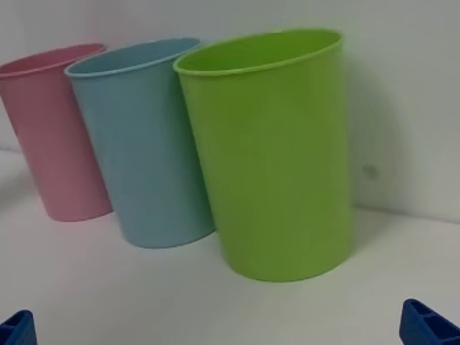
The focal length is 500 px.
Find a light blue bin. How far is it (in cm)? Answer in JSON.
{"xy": [134, 114], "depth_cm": 53.0}
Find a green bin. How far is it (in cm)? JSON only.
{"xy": [270, 133], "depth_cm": 43.6}
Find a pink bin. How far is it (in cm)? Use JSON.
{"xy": [43, 112], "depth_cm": 64.1}
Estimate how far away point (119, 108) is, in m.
0.529
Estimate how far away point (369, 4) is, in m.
0.499
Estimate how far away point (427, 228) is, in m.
0.549
